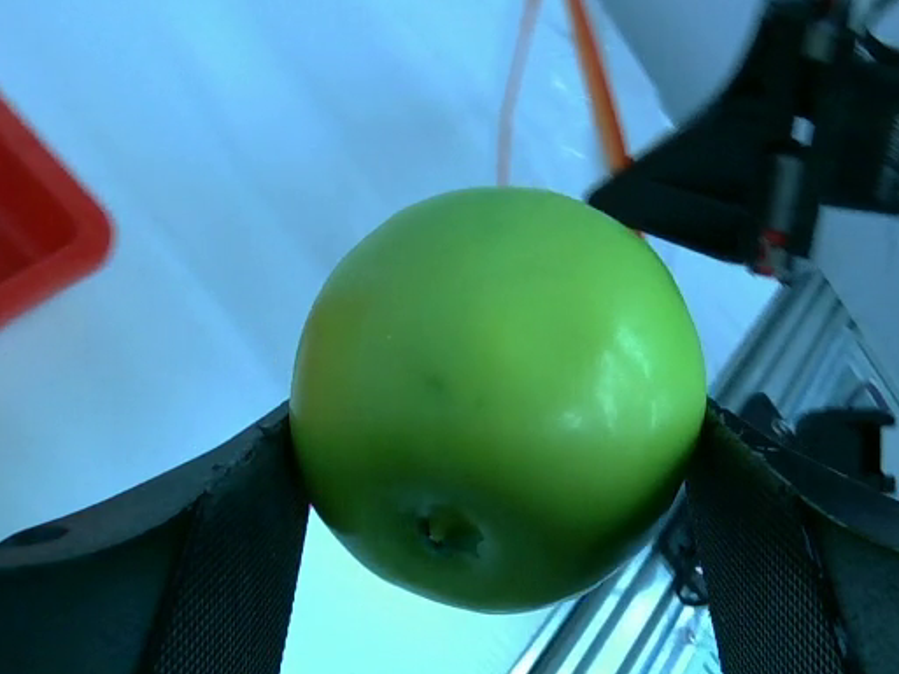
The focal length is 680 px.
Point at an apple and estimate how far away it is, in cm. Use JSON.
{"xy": [498, 387], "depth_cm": 9.8}
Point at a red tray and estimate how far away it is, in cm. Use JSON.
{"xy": [27, 233], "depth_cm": 33.8}
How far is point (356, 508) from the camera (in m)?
0.111
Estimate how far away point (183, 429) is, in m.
0.367
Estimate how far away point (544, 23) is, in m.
0.630
